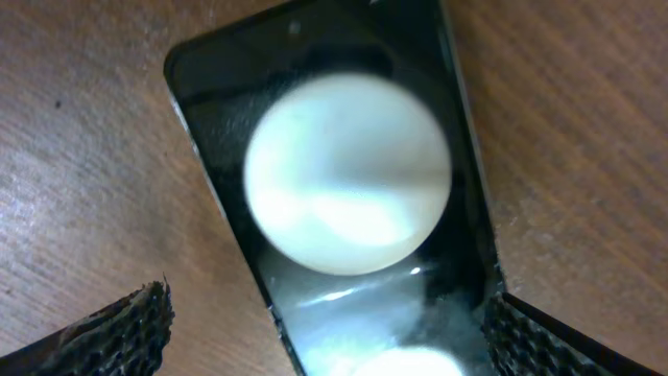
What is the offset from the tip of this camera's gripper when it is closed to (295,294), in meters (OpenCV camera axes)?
(-0.011, 0.000, 0.013)

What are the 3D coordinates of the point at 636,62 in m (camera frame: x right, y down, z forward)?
(0.086, -0.036, 0.096)

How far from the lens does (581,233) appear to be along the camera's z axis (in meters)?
0.109

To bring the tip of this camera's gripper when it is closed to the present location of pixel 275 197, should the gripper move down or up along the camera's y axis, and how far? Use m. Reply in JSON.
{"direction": "up", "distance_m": 0.031}

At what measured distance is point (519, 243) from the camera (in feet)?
0.360

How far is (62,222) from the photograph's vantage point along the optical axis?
0.108m

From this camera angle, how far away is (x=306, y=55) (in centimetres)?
9.0

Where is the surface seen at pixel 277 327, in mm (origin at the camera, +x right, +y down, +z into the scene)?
(-19, 47, 114)

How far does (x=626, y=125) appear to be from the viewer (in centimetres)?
10.0

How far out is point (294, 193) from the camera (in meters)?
0.098

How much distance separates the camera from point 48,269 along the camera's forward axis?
0.112 meters

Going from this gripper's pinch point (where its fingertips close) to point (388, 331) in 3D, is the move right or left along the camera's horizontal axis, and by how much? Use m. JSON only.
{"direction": "right", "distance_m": 0.018}

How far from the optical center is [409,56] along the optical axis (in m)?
0.090

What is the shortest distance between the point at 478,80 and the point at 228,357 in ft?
0.405

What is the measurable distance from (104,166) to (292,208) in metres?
0.060

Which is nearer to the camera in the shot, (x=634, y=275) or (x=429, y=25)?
(x=429, y=25)

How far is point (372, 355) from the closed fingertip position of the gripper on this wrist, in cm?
3.0

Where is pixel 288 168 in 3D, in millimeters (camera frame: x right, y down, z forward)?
(-13, -6, 96)

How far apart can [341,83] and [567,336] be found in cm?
7.7

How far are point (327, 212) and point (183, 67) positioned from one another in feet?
0.187

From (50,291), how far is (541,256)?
0.165 meters

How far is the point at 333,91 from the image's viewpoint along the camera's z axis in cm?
9.1

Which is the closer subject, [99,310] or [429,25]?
[429,25]

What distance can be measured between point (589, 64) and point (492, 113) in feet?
0.098
